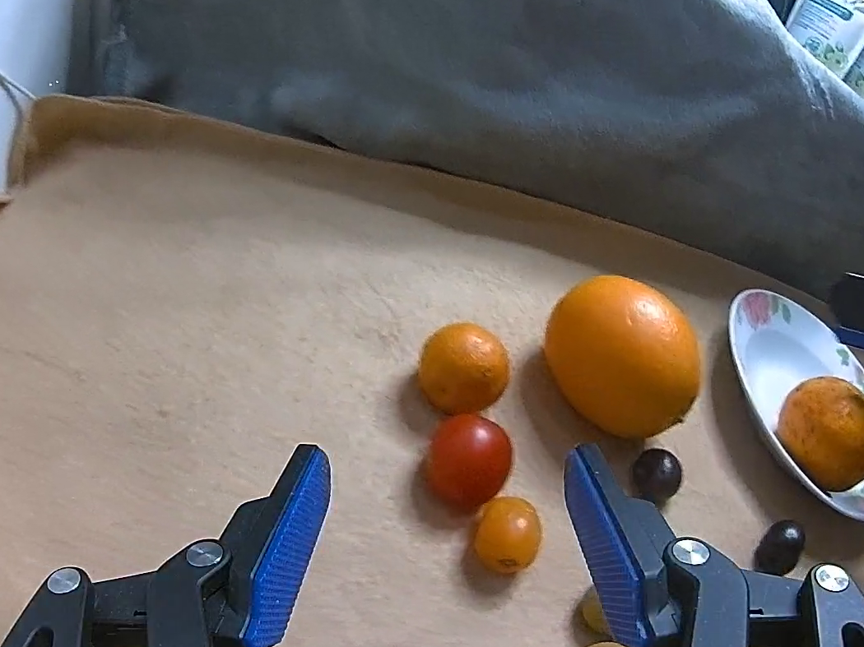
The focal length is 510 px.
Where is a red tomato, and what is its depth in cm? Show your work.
Pixel: (468, 459)
Edges: (446, 505), (489, 419)
Apparent span = √((489 − 446)² + (505 − 419)²) = 96 px
True span ≈ 3.4 cm
Distance = focal length × true span ÷ apparent span = 510 × 3.4 ÷ 96 = 18.1 cm
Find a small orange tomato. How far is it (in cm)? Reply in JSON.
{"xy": [508, 533], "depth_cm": 15.6}
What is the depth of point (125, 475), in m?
0.138
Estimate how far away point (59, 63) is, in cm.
20.3
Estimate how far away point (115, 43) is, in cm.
21.4
